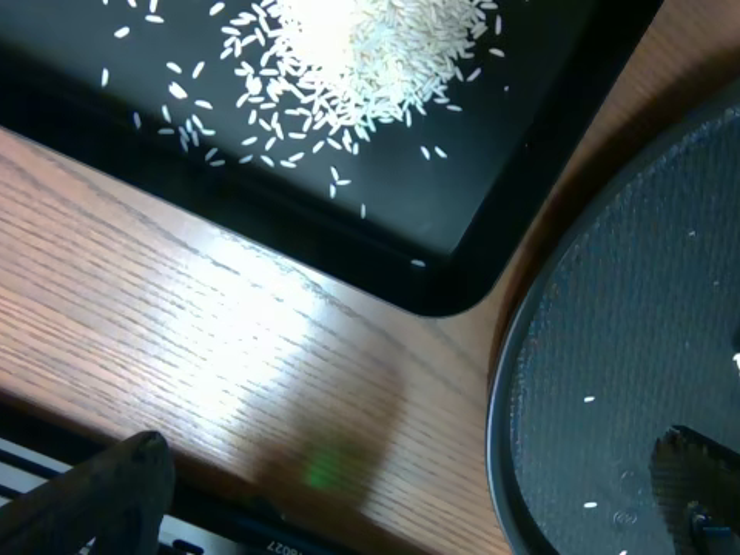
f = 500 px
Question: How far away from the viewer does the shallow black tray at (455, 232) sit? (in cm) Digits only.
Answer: 22.8

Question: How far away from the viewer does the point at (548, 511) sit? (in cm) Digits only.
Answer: 27.6

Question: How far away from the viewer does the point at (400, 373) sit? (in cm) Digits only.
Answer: 25.4

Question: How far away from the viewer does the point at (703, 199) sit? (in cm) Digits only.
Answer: 21.8

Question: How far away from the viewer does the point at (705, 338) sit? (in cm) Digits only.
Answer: 24.0

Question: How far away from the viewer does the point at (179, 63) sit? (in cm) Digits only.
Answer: 20.6

